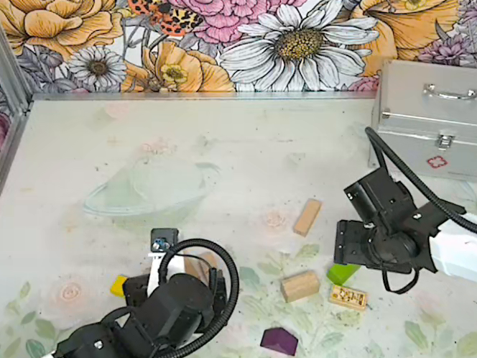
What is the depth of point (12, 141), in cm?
122.1
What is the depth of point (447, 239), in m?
0.61
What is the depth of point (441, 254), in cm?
61.6
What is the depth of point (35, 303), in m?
0.92
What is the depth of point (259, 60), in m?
1.21
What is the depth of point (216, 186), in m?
1.09
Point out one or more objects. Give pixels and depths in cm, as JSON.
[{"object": "purple wood block", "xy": [281, 340], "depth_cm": 87.7}, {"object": "wide plain wood block", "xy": [297, 284], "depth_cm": 92.0}]
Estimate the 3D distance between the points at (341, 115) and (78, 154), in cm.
57.2
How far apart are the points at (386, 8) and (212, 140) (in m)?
0.45
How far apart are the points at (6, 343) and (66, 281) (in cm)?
13.1
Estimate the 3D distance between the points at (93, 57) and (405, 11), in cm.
67.2
